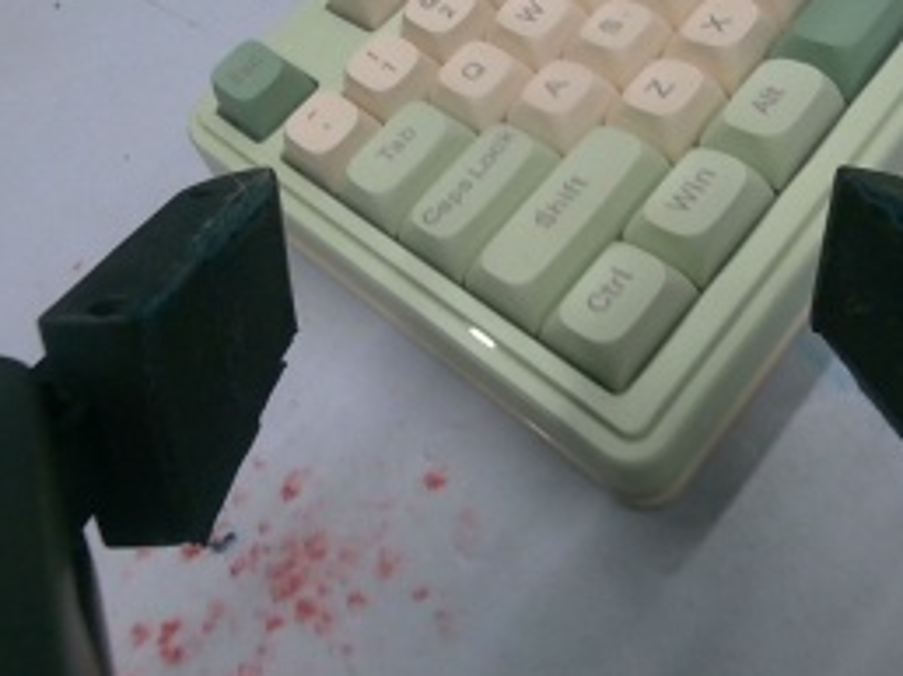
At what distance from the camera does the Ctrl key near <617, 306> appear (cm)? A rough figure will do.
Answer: 12
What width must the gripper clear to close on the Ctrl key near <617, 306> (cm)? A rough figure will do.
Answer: 2
